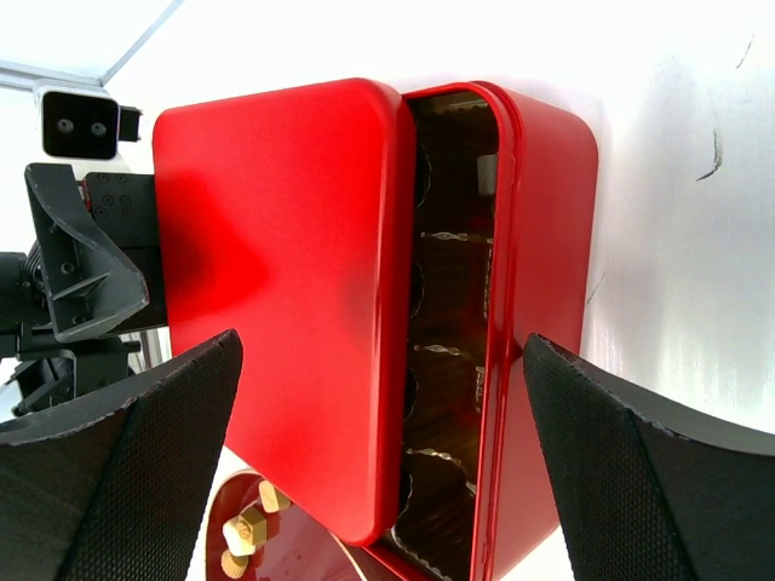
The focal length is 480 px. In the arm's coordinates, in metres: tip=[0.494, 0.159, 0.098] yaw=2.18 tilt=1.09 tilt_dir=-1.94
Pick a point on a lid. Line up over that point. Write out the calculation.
Lid: pixel (283, 187)
Going straight down, the gripper lands at: (456, 336)
Gap right in the image ≈ -0.055 m
Gap up in the image ≈ 0.057 m
Image right, in the arm's axes = (cos(yaw), sin(yaw)) = (cos(2.18), sin(2.18)) = (-0.572, 0.820)
Image up, in the arm's axes = (-sin(yaw), cos(yaw)) = (-0.820, -0.572)
Move = gap right · image right + gap up · image up = -0.055 · (-0.572, 0.820) + 0.057 · (-0.820, -0.572) = (-0.015, -0.078) m
Goal = tip + move = (0.494, 0.159) + (-0.015, -0.078) = (0.479, 0.081) m
Distance to move = √((-0.015)² + (-0.078)²) = 0.079 m
Already lined up (within 0.02 m)? 0.079 ≥ 0.02, so no
